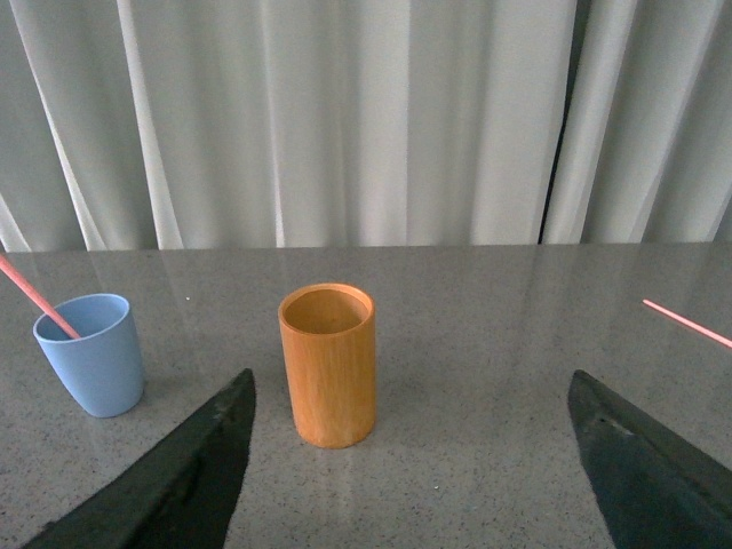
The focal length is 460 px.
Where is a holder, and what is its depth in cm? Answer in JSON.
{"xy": [328, 372], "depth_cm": 35.9}
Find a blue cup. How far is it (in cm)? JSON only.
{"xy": [93, 356], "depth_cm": 39.1}
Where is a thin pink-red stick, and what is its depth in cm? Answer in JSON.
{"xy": [689, 324], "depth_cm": 56.8}
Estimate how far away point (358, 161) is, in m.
0.717
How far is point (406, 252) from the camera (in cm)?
74.7
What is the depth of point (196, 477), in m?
0.070
